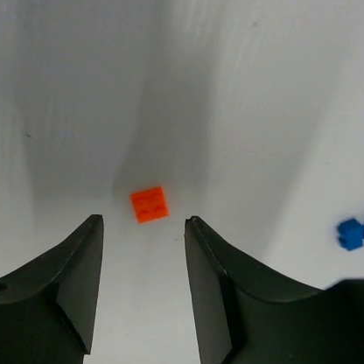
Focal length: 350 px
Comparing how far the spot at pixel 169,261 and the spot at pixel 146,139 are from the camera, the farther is the spot at pixel 169,261.
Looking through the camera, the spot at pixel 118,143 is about 0.150 m away.
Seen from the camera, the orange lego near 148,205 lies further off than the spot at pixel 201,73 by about 0.023 m.
